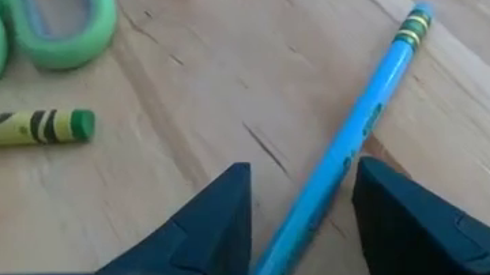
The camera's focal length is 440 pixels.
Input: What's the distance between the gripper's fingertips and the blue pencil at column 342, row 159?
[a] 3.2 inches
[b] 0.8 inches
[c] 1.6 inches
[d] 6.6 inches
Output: b
